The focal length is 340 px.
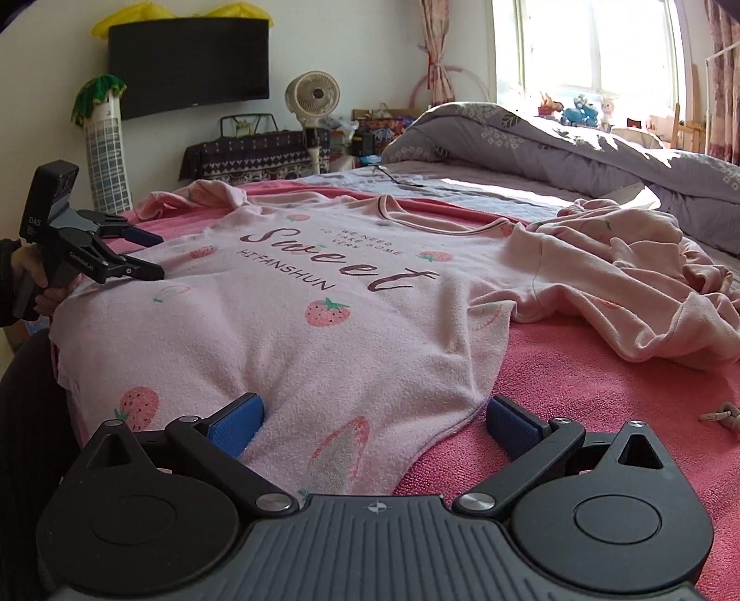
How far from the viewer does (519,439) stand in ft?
0.33

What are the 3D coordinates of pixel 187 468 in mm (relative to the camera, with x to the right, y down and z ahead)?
(-47, 37, 71)

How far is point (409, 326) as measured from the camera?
0.643ft

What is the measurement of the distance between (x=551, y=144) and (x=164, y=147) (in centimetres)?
167.3

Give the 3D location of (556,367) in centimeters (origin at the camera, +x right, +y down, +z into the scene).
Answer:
(9.7, 2.6, 16.8)

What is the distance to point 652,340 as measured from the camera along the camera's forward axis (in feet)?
0.50

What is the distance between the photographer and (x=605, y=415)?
0.14 meters

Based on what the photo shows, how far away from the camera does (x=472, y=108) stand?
3.185 ft

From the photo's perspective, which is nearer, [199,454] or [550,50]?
[199,454]

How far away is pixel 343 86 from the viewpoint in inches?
78.46

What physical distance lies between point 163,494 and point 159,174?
1.84 meters

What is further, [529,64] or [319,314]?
[529,64]

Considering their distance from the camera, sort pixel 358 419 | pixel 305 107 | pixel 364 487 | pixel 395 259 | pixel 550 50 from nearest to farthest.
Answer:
pixel 364 487
pixel 358 419
pixel 395 259
pixel 305 107
pixel 550 50

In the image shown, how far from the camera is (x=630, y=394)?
5.77 inches

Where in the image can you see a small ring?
(722, 414)

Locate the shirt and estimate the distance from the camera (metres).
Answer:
(324, 296), 0.235 metres

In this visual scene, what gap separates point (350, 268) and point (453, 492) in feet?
0.70

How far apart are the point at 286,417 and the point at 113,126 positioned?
1518 millimetres

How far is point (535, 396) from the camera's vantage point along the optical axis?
0.488ft
